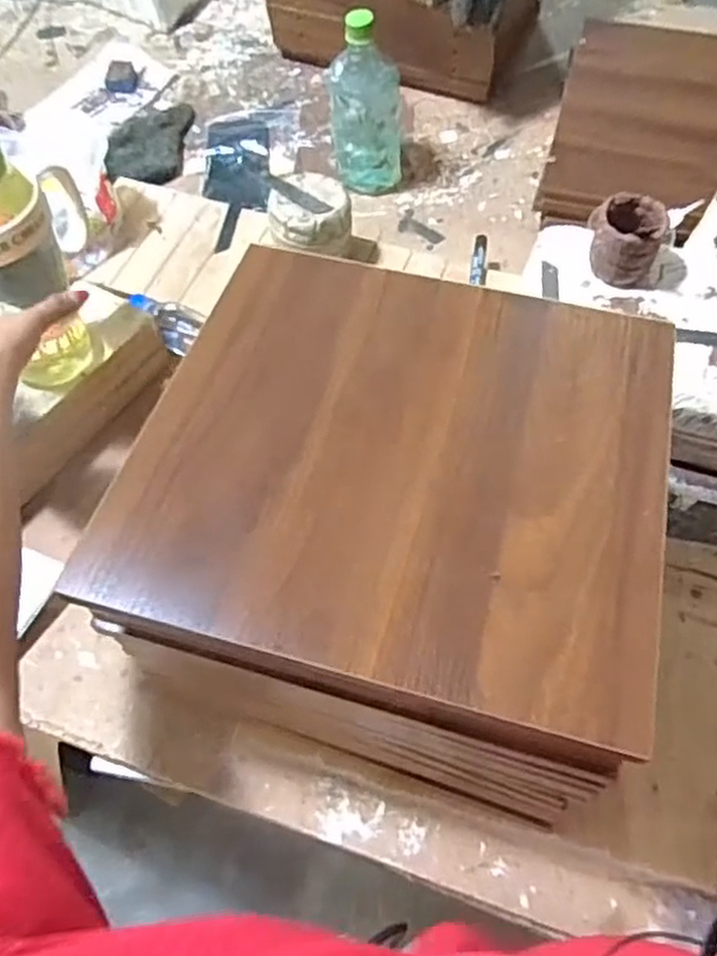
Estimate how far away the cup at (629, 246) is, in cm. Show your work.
Endpoints: (626, 192), (626, 288)
True size ≈ 9.4 cm
Size in the image = 288 − 192 = 96 px
Focal length ≈ 730 px
Depth = focal length × true size ÷ size in the image = 730 × 9.4 ÷ 96 = 71.5 cm
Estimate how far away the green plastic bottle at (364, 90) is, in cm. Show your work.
Endpoints: (357, 8), (373, 195)
True size ≈ 22.3 cm
Size in the image = √((373 − 357)² + (195 − 8)²) = 188 px
Depth = focal length × true size ÷ size in the image = 730 × 22.3 ÷ 188 = 86.6 cm
